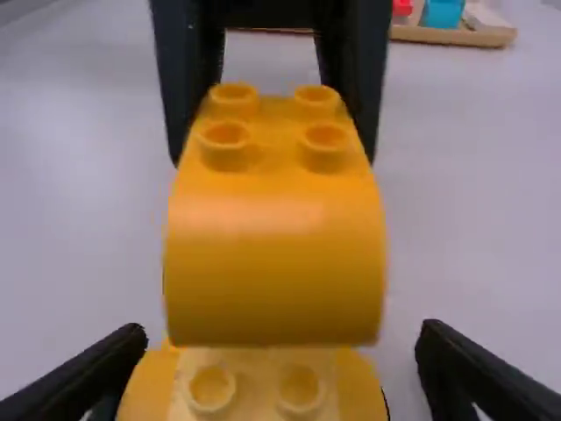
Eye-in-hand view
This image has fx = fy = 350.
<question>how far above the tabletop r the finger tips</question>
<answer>21 mm</answer>
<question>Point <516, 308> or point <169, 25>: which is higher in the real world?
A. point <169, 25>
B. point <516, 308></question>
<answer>A</answer>
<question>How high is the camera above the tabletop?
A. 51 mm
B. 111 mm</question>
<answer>B</answer>
